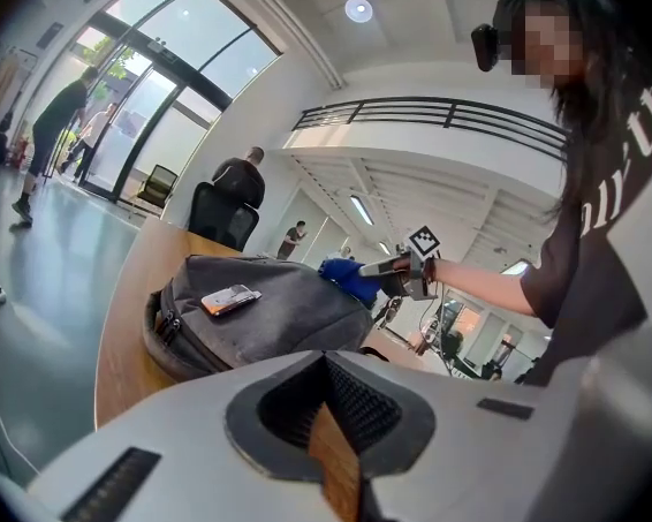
which one is more distant the point at (266, 216) or the point at (190, 148)
1. the point at (190, 148) 2. the point at (266, 216)
2
Estimate depth: the point at (431, 172).
1. 3.68 meters 2. 6.78 meters 3. 1.08 meters 4. 1.99 meters
4
I want to know how far the point at (366, 187) is from the camera.
1. 0.73 meters 2. 0.36 meters 3. 2.98 meters 4. 1.48 meters
3
As seen in the photo, which lies farther from the camera: the point at (396, 218) or the point at (433, 152)?
1. the point at (396, 218) 2. the point at (433, 152)
1
How distant is the point at (266, 216) from the point at (396, 218)?
1. 0.67 meters 2. 3.04 meters 3. 0.32 meters 4. 1.43 meters
2
